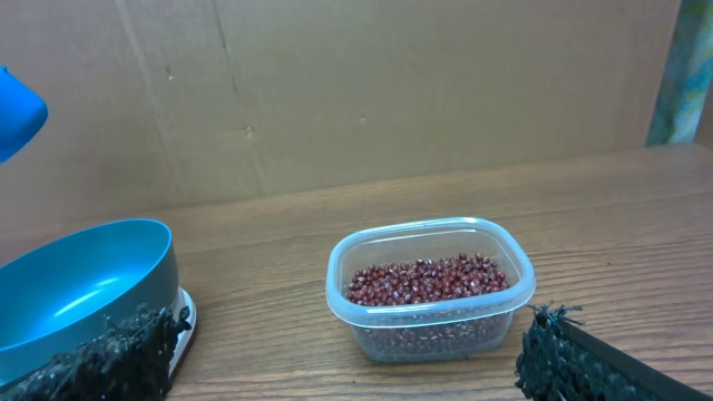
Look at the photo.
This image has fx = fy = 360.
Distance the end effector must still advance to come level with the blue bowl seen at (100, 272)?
0.234 meters or so.
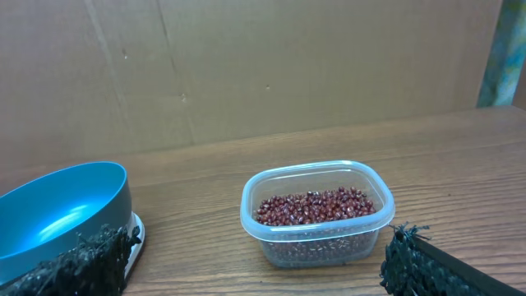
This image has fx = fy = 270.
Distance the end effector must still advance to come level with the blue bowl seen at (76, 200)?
0.235 meters or so.
